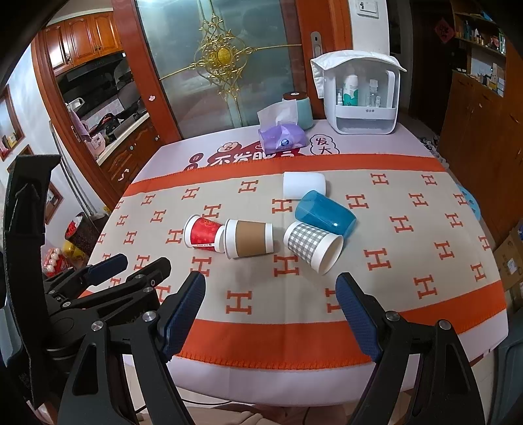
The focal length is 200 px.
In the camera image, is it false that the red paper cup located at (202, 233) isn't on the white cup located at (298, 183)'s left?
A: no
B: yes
B
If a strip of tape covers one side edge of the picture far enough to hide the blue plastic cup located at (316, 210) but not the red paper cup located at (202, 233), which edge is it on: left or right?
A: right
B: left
A
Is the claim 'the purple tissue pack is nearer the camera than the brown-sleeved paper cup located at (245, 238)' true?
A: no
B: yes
A
